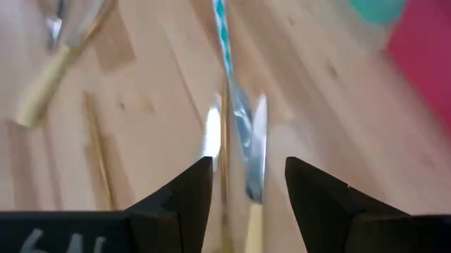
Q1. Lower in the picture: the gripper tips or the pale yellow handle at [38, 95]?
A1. The gripper tips.

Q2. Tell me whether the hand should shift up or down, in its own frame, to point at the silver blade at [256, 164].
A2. Down.

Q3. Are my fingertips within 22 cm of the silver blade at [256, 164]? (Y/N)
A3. Y.

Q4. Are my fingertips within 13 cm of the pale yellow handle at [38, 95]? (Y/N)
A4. N.

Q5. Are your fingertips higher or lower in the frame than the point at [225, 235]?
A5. Higher.

